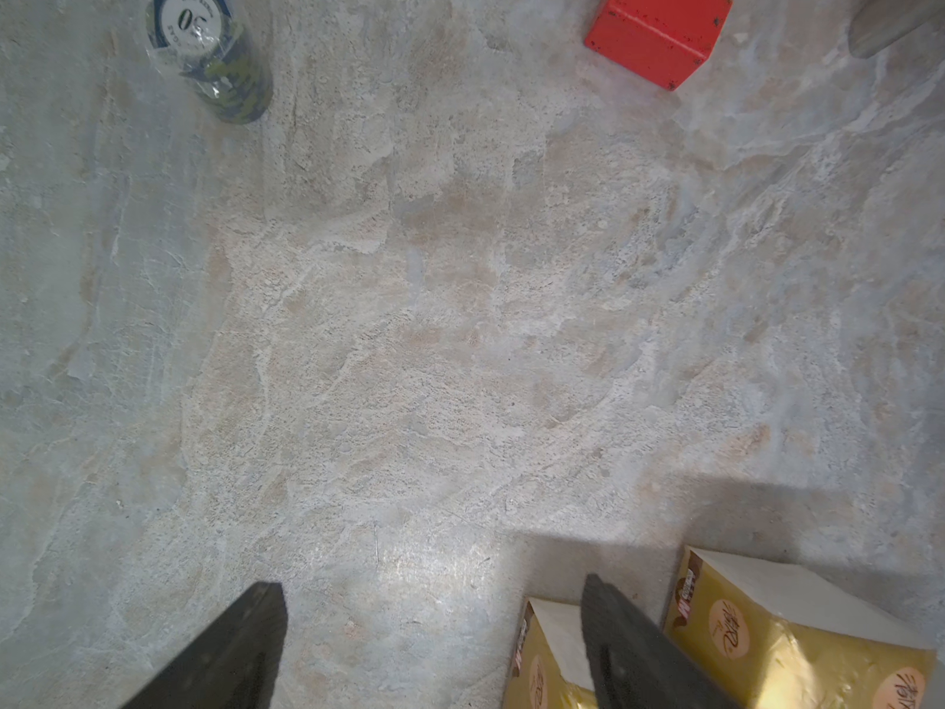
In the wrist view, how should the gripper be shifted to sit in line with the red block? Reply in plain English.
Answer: Centering the claw on the red block means moving it 10.9 cm to the right and 13.7 cm up.
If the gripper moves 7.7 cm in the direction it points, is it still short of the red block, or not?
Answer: yes
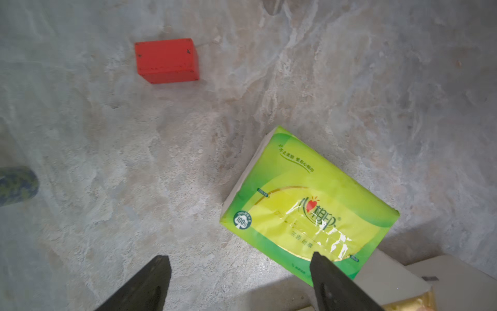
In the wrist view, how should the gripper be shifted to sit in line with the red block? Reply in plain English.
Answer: Centering the claw on the red block means moving it 7.3 cm to the left and 9.6 cm up.
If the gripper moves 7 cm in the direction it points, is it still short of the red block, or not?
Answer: yes
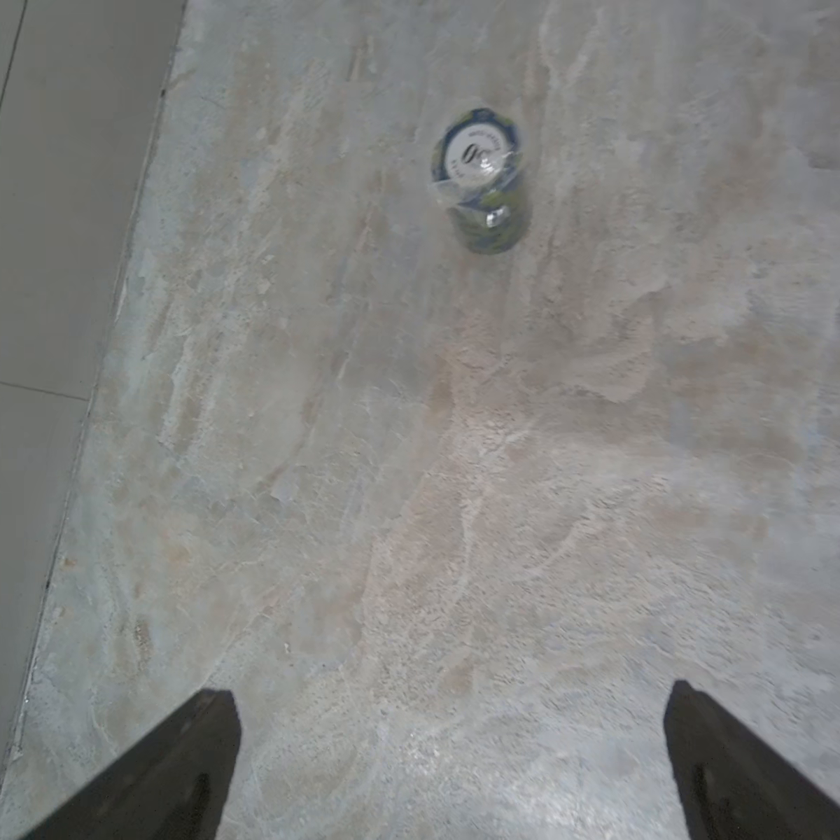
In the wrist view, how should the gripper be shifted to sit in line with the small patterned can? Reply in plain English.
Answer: Centering the claw on the small patterned can means moving it 0.9 cm to the right and 9.7 cm up.
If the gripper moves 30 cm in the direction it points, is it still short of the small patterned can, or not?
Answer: no
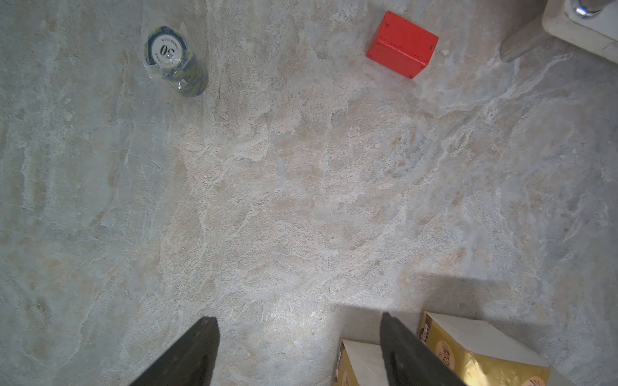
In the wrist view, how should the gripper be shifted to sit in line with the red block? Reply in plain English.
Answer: Centering the claw on the red block means moving it 9.8 cm to the right and 11.7 cm up.
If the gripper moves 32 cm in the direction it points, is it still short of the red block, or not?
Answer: no
